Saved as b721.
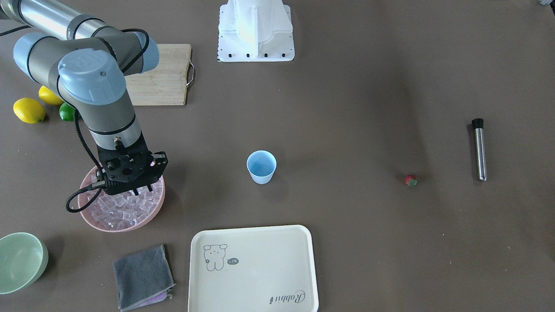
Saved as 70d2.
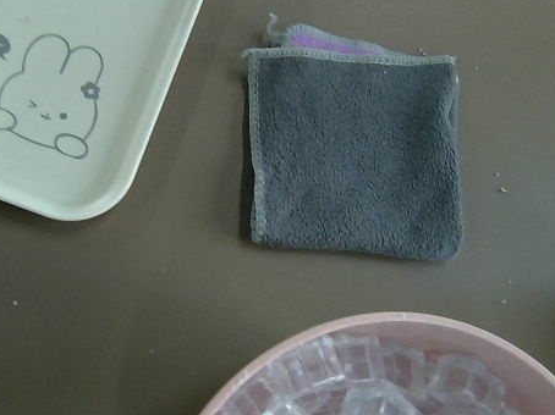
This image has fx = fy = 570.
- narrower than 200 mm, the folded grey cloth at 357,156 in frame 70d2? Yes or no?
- Yes
